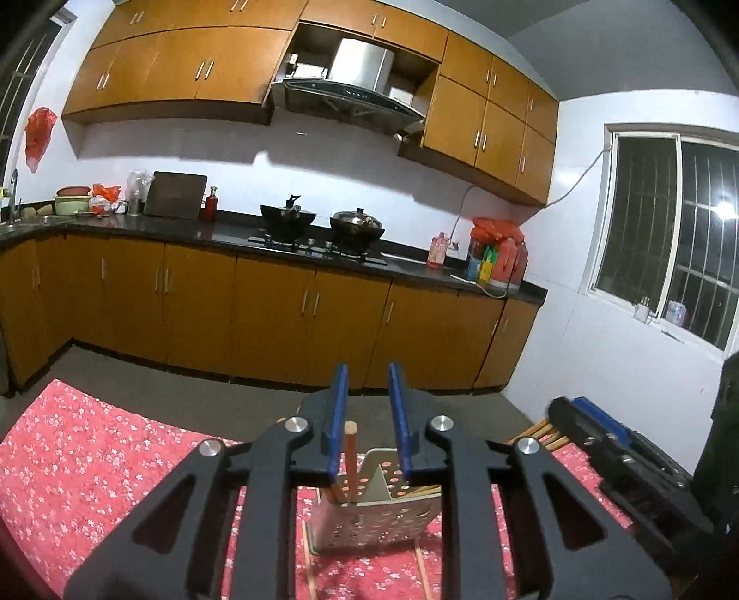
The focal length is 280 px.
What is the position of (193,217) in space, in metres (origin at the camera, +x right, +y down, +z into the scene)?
(-1.096, -0.526, 1.485)

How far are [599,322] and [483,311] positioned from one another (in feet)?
2.547

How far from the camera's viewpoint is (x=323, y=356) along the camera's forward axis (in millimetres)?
1455

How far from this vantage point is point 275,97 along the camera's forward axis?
1.260 m

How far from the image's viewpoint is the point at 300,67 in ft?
4.483

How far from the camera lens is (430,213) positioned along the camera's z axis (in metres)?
1.942

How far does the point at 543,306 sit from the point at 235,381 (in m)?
2.045

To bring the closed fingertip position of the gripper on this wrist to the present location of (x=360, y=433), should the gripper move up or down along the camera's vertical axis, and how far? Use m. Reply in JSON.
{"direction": "down", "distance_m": 0.614}

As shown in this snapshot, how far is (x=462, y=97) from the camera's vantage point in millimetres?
1365

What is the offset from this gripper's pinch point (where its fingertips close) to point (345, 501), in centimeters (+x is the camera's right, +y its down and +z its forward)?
(-1.8, 12.4, 5.4)

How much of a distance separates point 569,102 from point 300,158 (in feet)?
7.122

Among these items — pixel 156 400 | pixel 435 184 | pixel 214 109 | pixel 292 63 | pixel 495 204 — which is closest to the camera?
pixel 156 400

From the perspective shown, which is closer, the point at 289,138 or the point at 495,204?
the point at 289,138

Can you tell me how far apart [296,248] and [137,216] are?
1132 millimetres

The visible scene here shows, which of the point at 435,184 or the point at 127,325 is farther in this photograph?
the point at 435,184

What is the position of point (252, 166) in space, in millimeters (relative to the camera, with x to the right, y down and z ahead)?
(-731, -849, 1543)

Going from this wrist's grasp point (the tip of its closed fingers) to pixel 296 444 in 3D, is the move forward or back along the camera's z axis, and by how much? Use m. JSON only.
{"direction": "back", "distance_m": 0.059}

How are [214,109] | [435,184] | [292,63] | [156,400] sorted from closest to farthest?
[156,400]
[214,109]
[292,63]
[435,184]

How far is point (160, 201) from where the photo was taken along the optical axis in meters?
1.372

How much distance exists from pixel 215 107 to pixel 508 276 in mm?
2183

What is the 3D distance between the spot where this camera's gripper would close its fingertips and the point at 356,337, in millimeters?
1345

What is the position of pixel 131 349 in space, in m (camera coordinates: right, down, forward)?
(-1.310, 0.265, 1.147)

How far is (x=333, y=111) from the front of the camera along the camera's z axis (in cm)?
139.9

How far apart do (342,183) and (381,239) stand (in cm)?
46.8

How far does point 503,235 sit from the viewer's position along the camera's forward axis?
1.854m

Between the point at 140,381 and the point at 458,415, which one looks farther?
the point at 458,415

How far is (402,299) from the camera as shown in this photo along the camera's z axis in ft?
4.797
